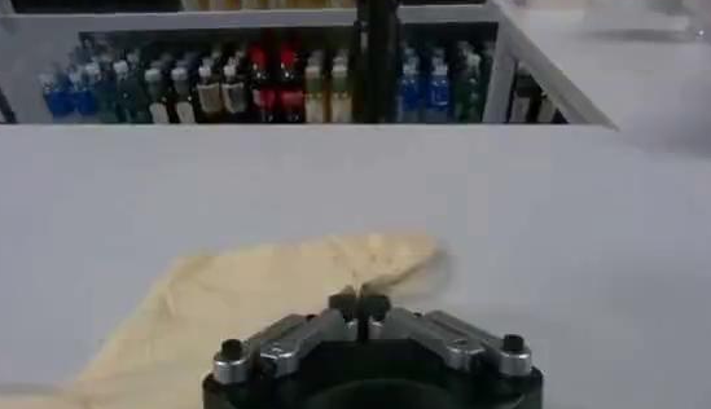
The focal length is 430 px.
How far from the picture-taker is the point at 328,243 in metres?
0.26

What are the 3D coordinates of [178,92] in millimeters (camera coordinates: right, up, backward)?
(-482, 303, -1158)

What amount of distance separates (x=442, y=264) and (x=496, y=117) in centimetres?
81.2

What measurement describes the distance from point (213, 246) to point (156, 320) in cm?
5.8

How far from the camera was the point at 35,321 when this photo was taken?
0.21 m

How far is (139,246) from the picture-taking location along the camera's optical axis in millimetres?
260

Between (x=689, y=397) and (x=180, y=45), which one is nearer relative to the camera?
(x=689, y=397)

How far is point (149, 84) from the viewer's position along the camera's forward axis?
3.748ft

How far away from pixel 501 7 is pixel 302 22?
482 millimetres

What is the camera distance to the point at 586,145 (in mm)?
355

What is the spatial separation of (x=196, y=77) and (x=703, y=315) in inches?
47.04

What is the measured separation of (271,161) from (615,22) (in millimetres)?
629

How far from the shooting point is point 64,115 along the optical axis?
1.17 meters

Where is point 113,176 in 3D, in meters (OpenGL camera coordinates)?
(-0.186, 0.021, -0.324)

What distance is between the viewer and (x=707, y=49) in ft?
1.82

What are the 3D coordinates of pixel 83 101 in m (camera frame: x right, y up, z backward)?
(-0.741, 0.280, -1.151)

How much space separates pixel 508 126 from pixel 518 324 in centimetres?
22.1

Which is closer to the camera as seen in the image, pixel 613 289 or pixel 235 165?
pixel 613 289

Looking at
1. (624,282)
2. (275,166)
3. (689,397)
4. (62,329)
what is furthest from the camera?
(275,166)

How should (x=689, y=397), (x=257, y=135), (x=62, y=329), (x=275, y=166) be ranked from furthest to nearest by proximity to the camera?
(x=257, y=135)
(x=275, y=166)
(x=62, y=329)
(x=689, y=397)

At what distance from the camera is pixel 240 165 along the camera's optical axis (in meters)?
0.33

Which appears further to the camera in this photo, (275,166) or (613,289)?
(275,166)

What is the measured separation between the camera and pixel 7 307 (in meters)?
0.22
